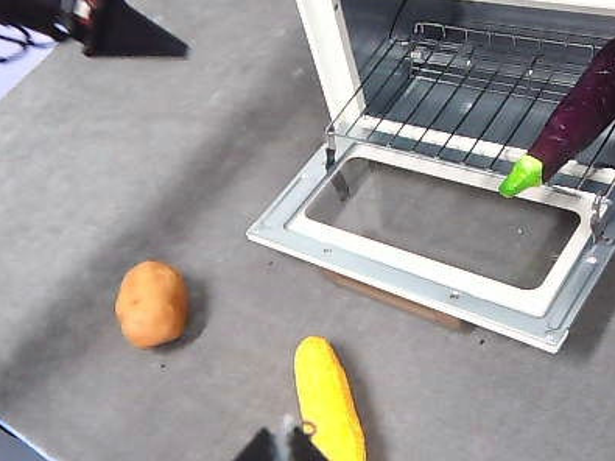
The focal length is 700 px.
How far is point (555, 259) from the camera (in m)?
0.57
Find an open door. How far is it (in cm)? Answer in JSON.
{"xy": [433, 240], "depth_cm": 63.1}
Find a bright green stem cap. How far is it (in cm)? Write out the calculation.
Position in the image: (522, 178)
Edge pixels: (504, 197), (539, 162)
Size in the image = sqrt((539 - 504)**2 + (197 - 162)**2) = 49 px
Physical size ~ 3.6 cm
Depth = focal length * physical size / size in the image = 700 * 3.6 / 49 = 51.4 cm
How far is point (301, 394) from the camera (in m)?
0.54
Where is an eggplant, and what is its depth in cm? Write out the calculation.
Position in the image: (587, 105)
Edge pixels: (559, 104), (599, 134)
Size in the image = sqrt((599 - 559)**2 + (134 - 104)**2) = 50 px
Physical size ~ 3.6 cm
Depth = focal length * physical size / size in the image = 700 * 3.6 / 50 = 50.4 cm
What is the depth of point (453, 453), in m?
0.51
